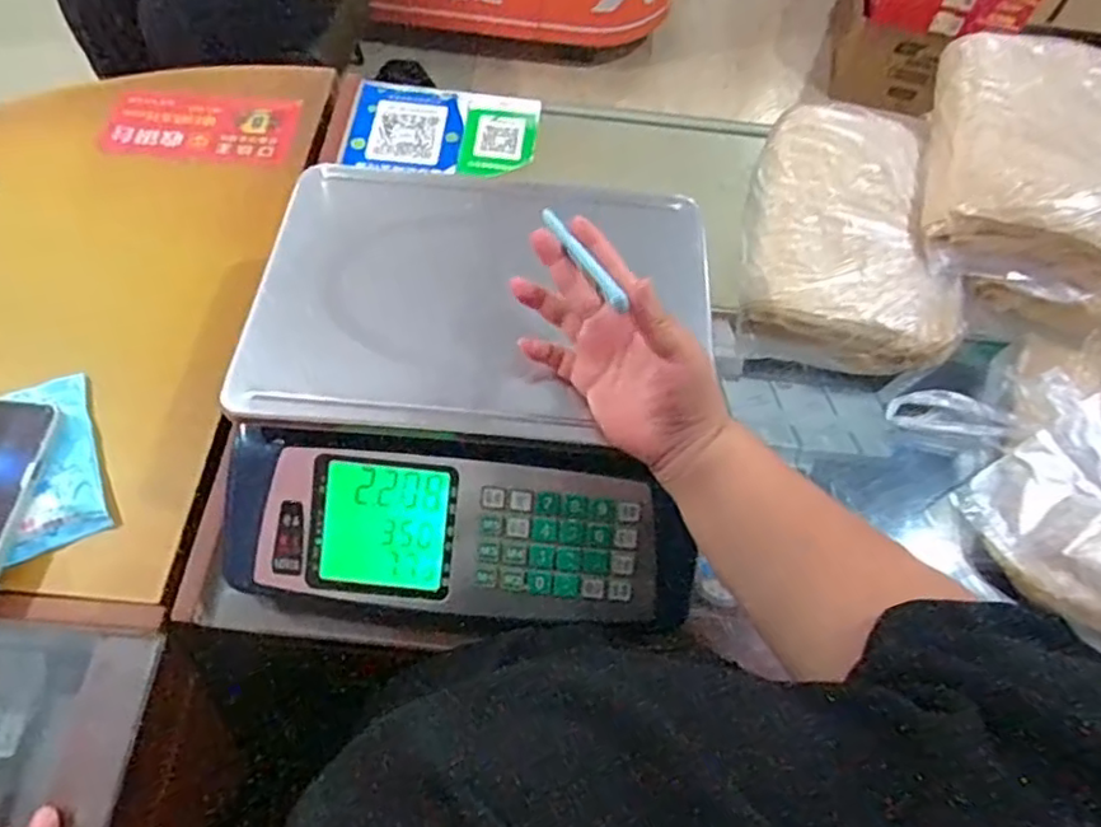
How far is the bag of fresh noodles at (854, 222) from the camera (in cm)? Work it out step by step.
Opposite edges: (850, 104), (850, 373)
Real size ~ 26.3 cm
Size in pixels = 373 - 104 = 269 px
Focal length ~ 720 px
Distance = focal length * real size / size in pixels = 720 * 26.3 / 269 = 70.4 cm
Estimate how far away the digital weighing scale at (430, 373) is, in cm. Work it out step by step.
Opposite edges: (237, 342), (711, 342)
Real size ~ 36.1 cm
Size in pixels = 711 - 237 = 474 px
Distance = focal length * real size / size in pixels = 720 * 36.1 / 474 = 54.8 cm
